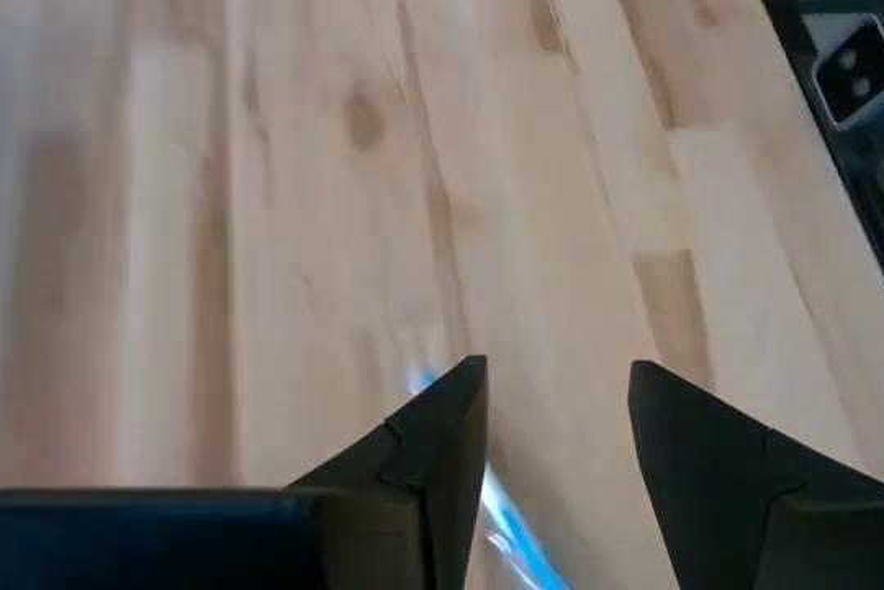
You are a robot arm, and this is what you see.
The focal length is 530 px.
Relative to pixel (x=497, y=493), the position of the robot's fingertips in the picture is higher.
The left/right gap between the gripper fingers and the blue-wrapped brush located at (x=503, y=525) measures 15 mm left.
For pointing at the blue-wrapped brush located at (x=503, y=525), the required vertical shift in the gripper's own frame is down.
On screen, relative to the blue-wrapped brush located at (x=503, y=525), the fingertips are higher.
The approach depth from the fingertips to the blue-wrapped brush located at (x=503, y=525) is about 69 mm.
